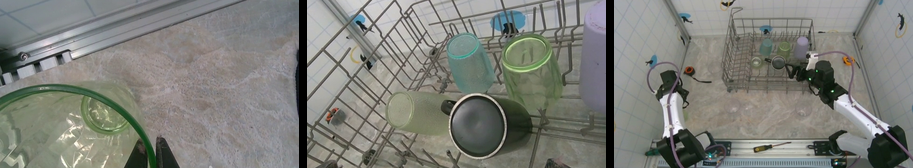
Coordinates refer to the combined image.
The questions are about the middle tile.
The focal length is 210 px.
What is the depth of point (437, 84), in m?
0.51
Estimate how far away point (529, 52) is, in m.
0.28
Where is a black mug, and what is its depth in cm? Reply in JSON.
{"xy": [485, 126], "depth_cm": 24.4}
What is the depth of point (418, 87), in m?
0.52
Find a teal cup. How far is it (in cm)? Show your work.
Pixel: (470, 63)
Edges: (451, 71), (488, 56)
Size in the image = sqrt((488 - 451)^2 + (71 - 56)^2) = 40 px
Physical size ≈ 6.8 cm
Depth = focal length * physical size / size in the image = 210 * 6.8 / 40 = 35.7 cm
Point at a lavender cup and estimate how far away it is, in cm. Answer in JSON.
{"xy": [597, 57], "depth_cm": 21.1}
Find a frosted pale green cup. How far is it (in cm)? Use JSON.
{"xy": [416, 113], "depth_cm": 30.7}
